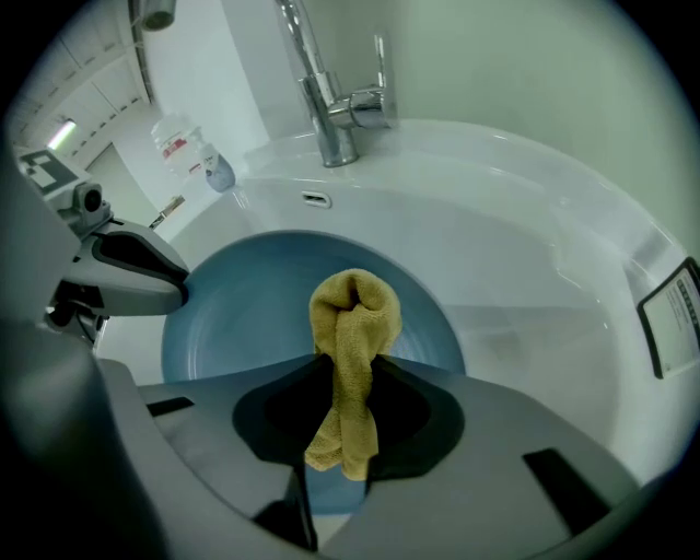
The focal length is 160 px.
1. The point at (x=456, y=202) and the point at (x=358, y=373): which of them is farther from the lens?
the point at (x=456, y=202)
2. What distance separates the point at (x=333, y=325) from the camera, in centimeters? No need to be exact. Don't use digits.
nine centimetres
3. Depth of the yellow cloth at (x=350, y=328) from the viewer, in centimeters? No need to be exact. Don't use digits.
nine centimetres
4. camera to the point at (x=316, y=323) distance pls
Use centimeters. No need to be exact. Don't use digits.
ten centimetres
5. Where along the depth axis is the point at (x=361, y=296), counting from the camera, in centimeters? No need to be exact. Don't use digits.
nine centimetres
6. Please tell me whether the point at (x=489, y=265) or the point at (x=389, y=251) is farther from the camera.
the point at (x=389, y=251)
